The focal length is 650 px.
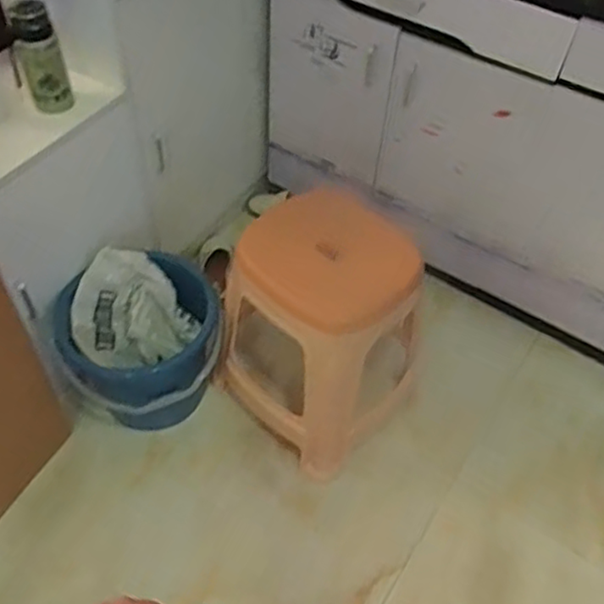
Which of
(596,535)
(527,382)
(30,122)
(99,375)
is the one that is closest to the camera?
(30,122)

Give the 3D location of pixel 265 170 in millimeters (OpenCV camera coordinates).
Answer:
(-111, -400, 1978)

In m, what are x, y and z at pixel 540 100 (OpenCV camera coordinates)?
(0.497, -0.422, 1.363)

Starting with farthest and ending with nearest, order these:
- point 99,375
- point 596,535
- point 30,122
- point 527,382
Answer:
point 527,382 > point 596,535 > point 99,375 > point 30,122

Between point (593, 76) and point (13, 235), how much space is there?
3.834ft

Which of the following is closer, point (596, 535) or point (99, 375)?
point (99, 375)

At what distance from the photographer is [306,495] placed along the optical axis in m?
1.487

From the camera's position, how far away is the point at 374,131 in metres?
1.634

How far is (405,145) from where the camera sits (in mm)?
1589

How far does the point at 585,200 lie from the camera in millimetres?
1447

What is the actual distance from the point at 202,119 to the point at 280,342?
25.07 inches

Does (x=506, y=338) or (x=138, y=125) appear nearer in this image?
(x=138, y=125)

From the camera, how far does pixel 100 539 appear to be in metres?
1.395

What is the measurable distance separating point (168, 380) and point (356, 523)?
20.92 inches

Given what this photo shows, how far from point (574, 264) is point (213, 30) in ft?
3.283

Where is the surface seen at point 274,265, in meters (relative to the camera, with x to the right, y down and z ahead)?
(-0.054, -0.073, 1.300)

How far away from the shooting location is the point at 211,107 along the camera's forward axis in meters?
1.581

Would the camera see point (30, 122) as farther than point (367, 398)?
No

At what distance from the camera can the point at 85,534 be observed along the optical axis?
1.391 m

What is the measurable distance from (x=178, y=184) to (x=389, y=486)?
881 mm

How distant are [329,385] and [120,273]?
0.507m

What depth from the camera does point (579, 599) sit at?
4.623ft

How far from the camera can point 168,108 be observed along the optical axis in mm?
1452
